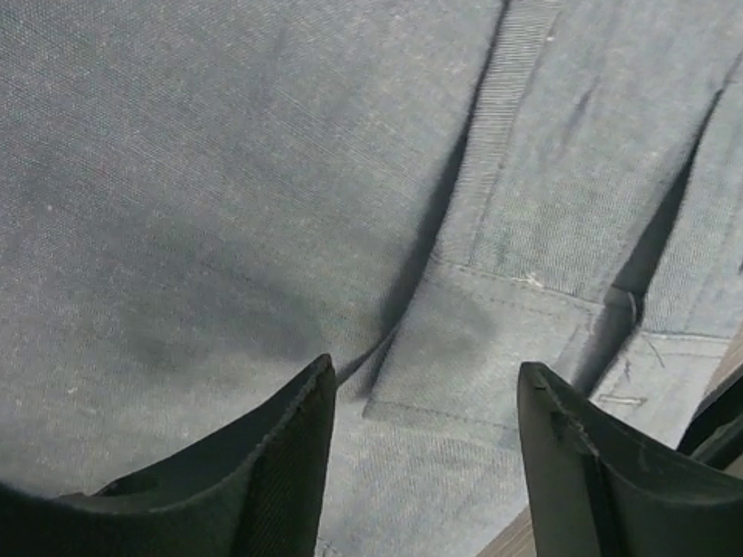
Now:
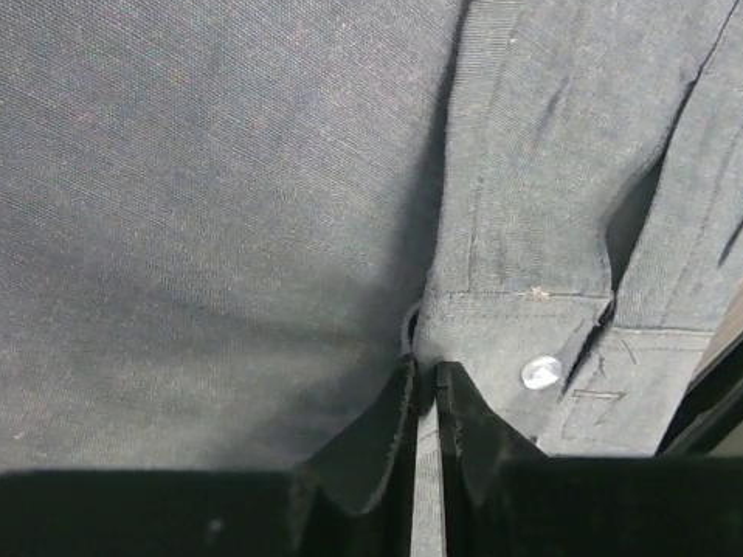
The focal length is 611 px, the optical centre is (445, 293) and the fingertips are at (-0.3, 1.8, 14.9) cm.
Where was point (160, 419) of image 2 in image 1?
[200, 386]
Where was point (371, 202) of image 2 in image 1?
[411, 186]
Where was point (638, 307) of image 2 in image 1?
[664, 312]
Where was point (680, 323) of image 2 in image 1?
[701, 329]
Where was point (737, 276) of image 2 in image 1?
out of view
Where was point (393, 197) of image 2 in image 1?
[430, 183]
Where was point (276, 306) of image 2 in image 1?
[317, 282]
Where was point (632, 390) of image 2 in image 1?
[653, 396]
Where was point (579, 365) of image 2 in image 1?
[605, 369]
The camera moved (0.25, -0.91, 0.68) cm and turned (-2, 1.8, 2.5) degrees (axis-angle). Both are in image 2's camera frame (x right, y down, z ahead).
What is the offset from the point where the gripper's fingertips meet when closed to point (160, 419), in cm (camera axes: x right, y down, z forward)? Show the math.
In image 1: (200, 386)
Lens distortion: small
Corrected for the turn = (200, 386) rotated by (2, -1.8, -2.5) degrees = (183, 376)
Parallax in y = 376 - 419 = -43 px
Pixels from centre = 376 - 293 = 83 px
Depth = (focal length · move down - pixels from centre · move ahead) / parallax = (611 · (-0.91) - 83 · 0.68) / (-43) = (-556.01 - 56.44) / (-43) = -612.45 / (-43) = 14.2 cm
Right of the camera = (x - centre x) · depth / focal length = (160 - 445) · 14.2 / 611 = -6.6 cm
Down from the camera = (y - centre y) · depth / focal length = (419 - 293) · 14.2 / 611 = 2.9 cm
From the fingertips = (right, down, depth) - fingertips = (-6.6, 2.9, 14.2) - (-0.3, 1.8, 14.9) = (-6.3, 1.1, -0.7) cm
Would the fingertips close on that exact spot? no
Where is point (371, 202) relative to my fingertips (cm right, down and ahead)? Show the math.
In image 1: (411, 186)
Lens distortion: small
Corrected for the turn = (411, 186) rotated by (2, -1.8, -2.5) degrees = (386, 166)
Parallax in y = 166 - 202 = -36 px
Pixels from centre = 166 - 293 = -127 px
Depth = (focal length · move down - pixels from centre · move ahead) / parallax = (611 · (-0.91) - (-127) · 0.68) / (-36) = (-556.01 - (-86.36)) / (-36) = -469.65 / (-36) = 13.0 cm
Right of the camera = (x - centre x) · depth / focal length = (371 - 445) · 13.0 / 611 = -1.6 cm
Down from the camera = (y - centre y) · depth / focal length = (202 - 293) · 13.0 / 611 = -1.9 cm
From the fingertips = (right, down, depth) - fingertips = (-1.6, -1.9, 13.0) - (-0.3, 1.8, 14.9) = (-1.3, -3.7, -1.9) cm
Would the fingertips close on that exact spot? no
